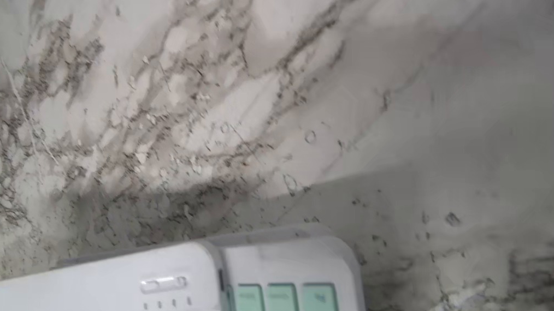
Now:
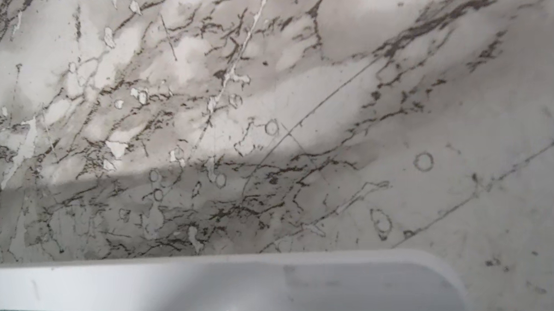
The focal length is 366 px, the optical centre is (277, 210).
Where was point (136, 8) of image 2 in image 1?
[146, 60]
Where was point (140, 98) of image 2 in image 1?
[152, 120]
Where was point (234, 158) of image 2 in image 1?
[205, 153]
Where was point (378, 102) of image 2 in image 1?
[281, 100]
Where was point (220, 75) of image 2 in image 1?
[194, 97]
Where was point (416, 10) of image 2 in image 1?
[296, 34]
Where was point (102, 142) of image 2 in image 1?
[133, 154]
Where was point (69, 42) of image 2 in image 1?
[112, 89]
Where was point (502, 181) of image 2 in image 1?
[355, 143]
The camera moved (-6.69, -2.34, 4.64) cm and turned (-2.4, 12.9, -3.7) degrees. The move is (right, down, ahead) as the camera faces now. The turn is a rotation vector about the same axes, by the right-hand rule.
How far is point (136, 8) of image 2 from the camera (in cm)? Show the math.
Match in image 1: (146, 60)
Lens distortion: small, but non-square pixels can throw off triangulation
Depth by eye ≈ 16.5 cm
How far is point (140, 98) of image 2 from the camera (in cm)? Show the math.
Match in image 1: (152, 120)
Lens distortion: small, but non-square pixels can throw off triangulation
Depth by eye ≈ 16.8 cm
